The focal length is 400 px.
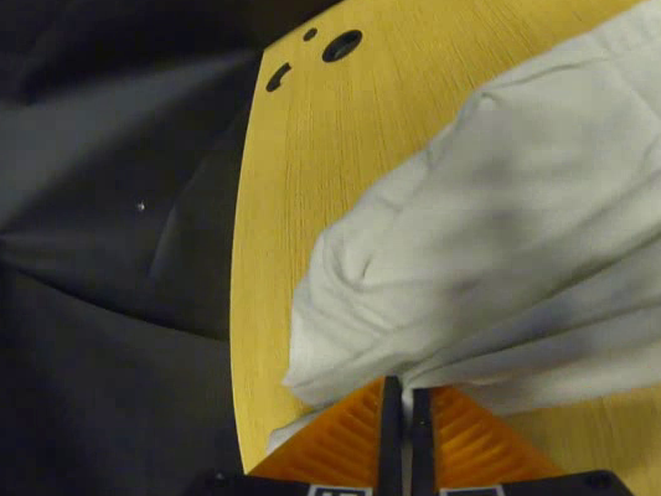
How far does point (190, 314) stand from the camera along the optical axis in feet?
2.196

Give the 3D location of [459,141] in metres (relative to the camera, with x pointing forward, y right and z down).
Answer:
(0.207, 0.072, -0.068)

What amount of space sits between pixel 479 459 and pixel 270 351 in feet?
0.709

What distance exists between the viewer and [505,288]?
175mm

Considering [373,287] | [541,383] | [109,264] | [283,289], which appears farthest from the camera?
[109,264]

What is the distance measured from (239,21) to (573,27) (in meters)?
0.442

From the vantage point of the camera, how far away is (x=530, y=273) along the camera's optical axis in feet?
0.557

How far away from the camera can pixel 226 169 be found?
649mm

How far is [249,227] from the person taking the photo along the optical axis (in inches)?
14.61

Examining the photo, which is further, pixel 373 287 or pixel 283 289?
pixel 283 289

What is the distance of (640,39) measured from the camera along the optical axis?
0.538 feet

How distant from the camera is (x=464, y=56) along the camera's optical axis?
280 millimetres

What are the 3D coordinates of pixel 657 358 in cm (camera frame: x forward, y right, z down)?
(12.0, 13.3, 6.0)

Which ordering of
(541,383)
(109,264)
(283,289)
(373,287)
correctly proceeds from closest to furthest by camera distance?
1. (541,383)
2. (373,287)
3. (283,289)
4. (109,264)

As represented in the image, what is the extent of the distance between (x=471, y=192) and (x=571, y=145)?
0.063 metres

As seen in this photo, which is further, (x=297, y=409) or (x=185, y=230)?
(x=185, y=230)

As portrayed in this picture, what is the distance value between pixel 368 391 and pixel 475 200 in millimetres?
123

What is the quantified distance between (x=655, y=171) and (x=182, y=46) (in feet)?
1.956

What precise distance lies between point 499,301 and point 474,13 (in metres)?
0.312

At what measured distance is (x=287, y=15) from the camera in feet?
1.575

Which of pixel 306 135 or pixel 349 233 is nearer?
pixel 349 233

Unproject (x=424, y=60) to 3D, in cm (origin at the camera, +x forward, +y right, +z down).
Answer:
(31.1, 7.9, -19.1)

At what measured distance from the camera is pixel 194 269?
2.193ft
